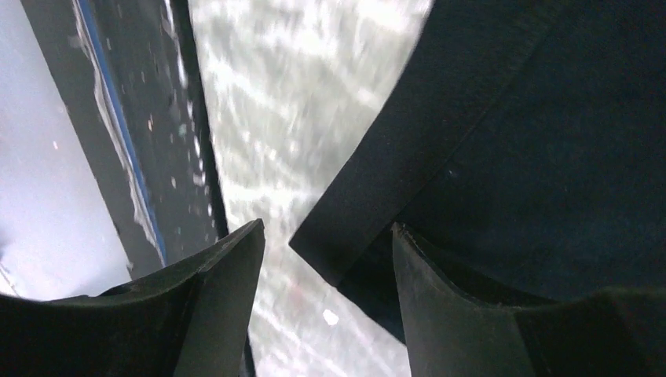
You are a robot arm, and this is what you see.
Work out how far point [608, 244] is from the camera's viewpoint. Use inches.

~4.4in

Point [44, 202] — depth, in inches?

~13.0in

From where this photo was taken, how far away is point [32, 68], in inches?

~8.7in

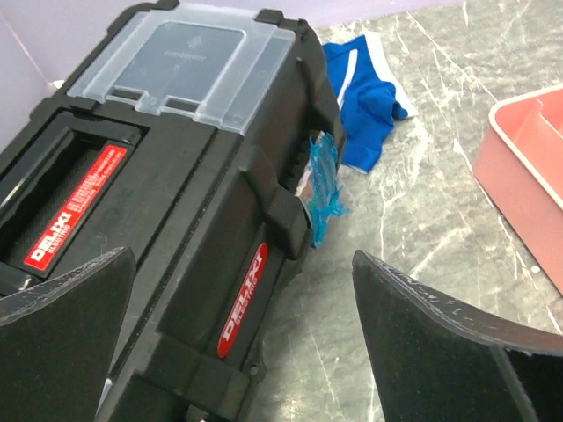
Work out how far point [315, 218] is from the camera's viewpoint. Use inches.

~12.0in

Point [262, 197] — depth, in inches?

~9.3in

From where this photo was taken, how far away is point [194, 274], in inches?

~7.7in

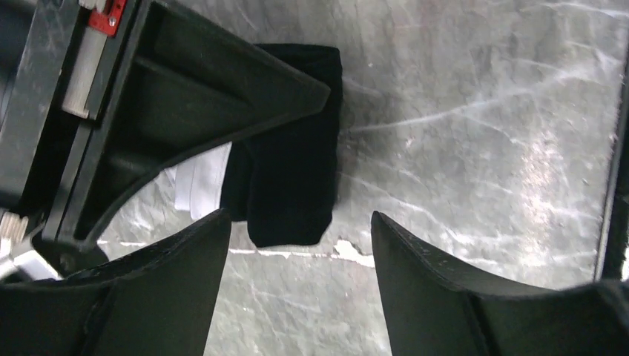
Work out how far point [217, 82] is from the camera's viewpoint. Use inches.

~5.0in

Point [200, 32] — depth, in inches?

~4.6in

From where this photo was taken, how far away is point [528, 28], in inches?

~5.6in

